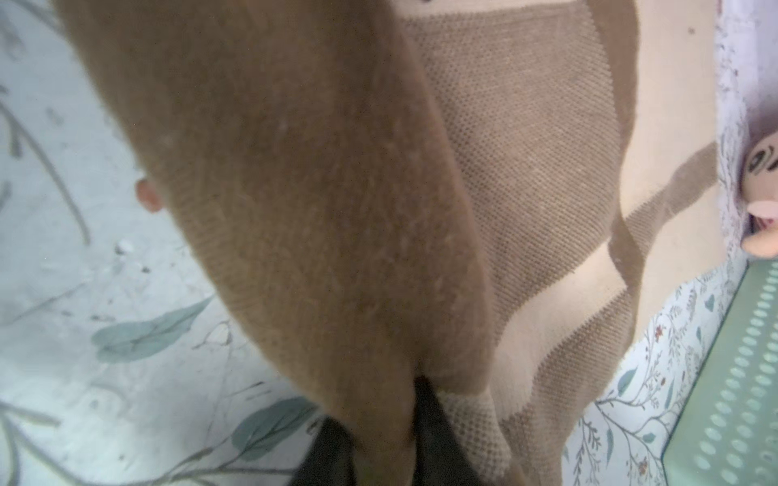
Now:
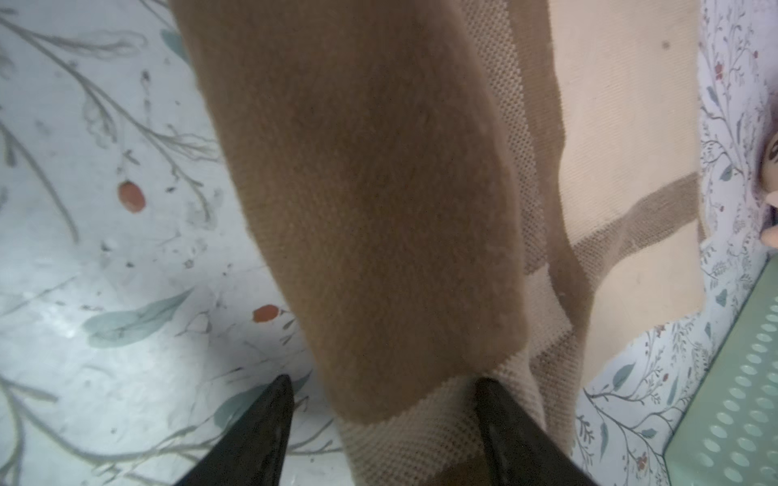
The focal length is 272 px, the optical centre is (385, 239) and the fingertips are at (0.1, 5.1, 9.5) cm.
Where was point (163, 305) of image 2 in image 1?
[181, 314]
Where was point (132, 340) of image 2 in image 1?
[146, 354]
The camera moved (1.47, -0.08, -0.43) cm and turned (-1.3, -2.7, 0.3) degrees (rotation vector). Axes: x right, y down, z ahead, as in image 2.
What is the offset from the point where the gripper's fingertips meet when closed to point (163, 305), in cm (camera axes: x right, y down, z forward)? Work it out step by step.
Same point in image 1: (181, 314)
Lens distortion: small
Corrected for the turn = (181, 314) rotated by (1.3, 2.7, -0.3) degrees = (202, 306)
Parallax in x = 202 - 163 = 39 px
Pixels from centre = 202 - 385 = -183 px
Depth = (focal length * move right - pixels from centre * move ahead) / parallax = (272 * 1.47 - (-183) * (-0.43)) / 39 = (399.84 - 78.69) / 39 = 321.15 / 39 = 8.2 cm
Right of the camera = (x - centre x) * depth / focal length = (163 - 385) * 8.2 / 272 = -6.7 cm
Down from the camera = (y - centre y) * depth / focal length = (305 - 239) * 8.2 / 272 = 2.0 cm
From the fingertips = (right, down, depth) - fingertips = (-6.7, 2.0, 8.2) - (0.1, 5.1, 9.5) = (-6.8, -3.1, -1.3) cm
Is that point where the fingertips would close? no
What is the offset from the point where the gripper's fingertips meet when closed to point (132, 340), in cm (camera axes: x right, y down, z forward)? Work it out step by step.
Same point in image 1: (146, 354)
Lens distortion: small
Corrected for the turn = (146, 354) rotated by (1.3, 2.7, -0.3) degrees = (170, 344)
Parallax in x = 170 - 132 = 38 px
Pixels from centre = 170 - 385 = -215 px
Depth = (focal length * move right - pixels from centre * move ahead) / parallax = (272 * 1.47 - (-215) * (-0.43)) / 38 = (399.84 - 92.45) / 38 = 307.39 / 38 = 8.1 cm
Right of the camera: about -7.6 cm
Down from the camera: about 2.8 cm
From the fingertips = (right, down, depth) - fingertips = (-7.6, 2.8, 8.1) - (0.1, 5.1, 9.5) = (-7.7, -2.3, -1.4) cm
Is that point where the fingertips would close? no
